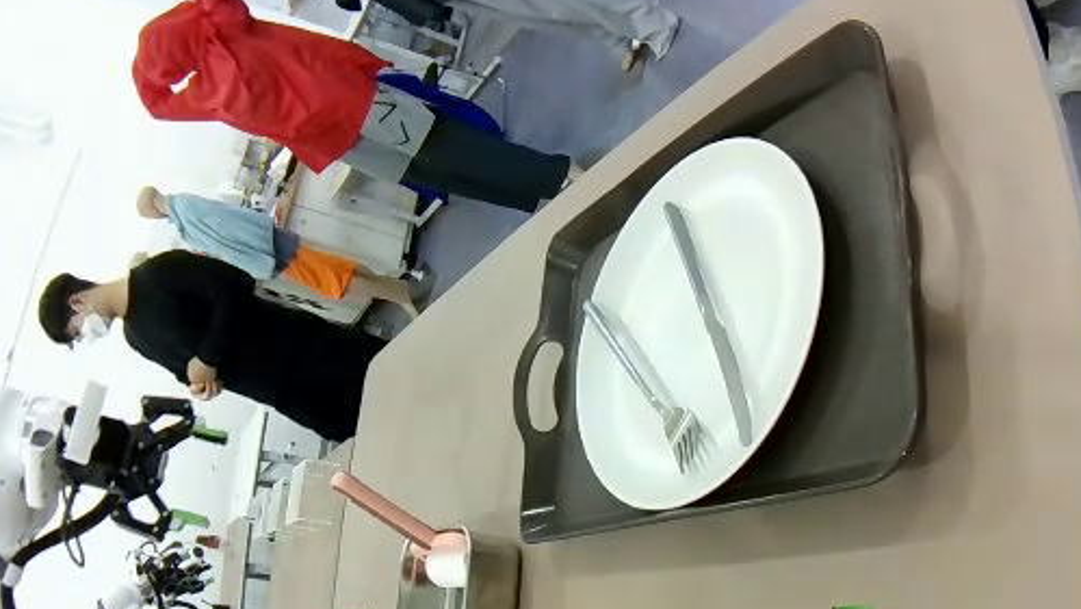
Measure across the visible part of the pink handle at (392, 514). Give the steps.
Real size ≈ 10.8 cm
Edges: (335, 477), (432, 541)
Apparent size = √((432 - 335)² + (541 - 477)²) = 116 px
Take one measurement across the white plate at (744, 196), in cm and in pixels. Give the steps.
Real size ≈ 25.4 cm
Edges: (645, 507), (755, 139)
Apparent size = √((755 - 645)² + (507 - 139)²) = 384 px
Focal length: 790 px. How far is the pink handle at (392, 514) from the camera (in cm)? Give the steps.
Distance = focal length × real size / apparent size = 790 × 10.8 / 116 = 73.6 cm
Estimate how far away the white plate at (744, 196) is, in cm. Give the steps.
Distance = focal length × real size / apparent size = 790 × 25.4 / 384 = 52.3 cm
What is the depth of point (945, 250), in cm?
37.9
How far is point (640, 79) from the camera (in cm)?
262.1
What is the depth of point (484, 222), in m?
3.888
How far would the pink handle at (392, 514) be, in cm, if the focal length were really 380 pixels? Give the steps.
Distance = focal length × real size / apparent size = 380 × 10.8 / 116 = 35.4 cm
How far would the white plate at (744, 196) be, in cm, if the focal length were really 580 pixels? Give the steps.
Distance = focal length × real size / apparent size = 580 × 25.4 / 384 = 38.4 cm
